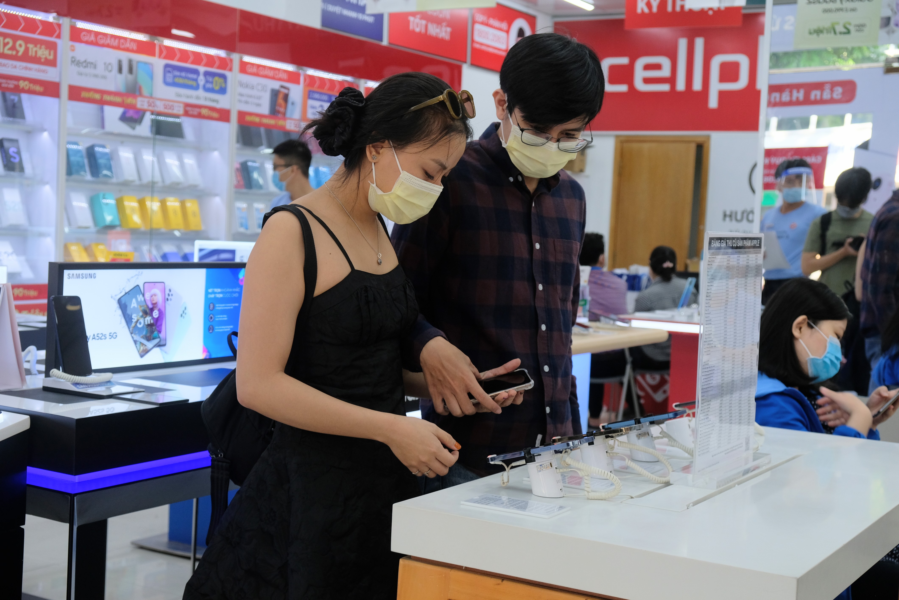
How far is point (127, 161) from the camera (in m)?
6.132
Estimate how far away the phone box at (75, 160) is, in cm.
588.0
